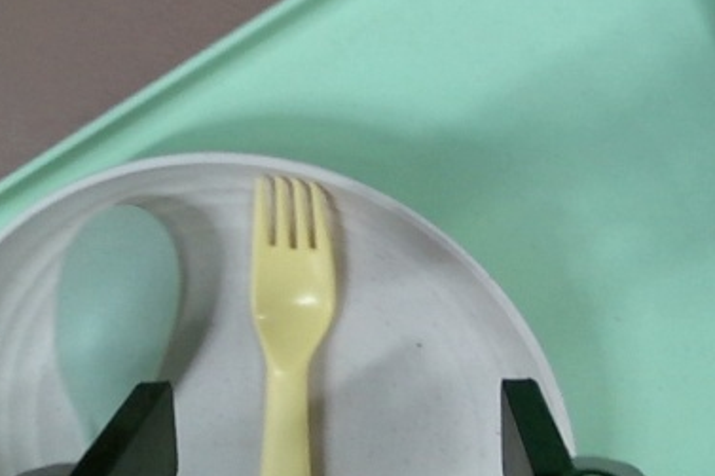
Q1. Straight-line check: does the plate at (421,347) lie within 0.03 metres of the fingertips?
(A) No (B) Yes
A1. A

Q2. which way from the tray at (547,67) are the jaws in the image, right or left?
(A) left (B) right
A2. A

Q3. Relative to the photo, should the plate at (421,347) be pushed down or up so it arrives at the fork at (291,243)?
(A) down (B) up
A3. B

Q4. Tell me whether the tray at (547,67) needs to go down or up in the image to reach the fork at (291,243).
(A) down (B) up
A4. A

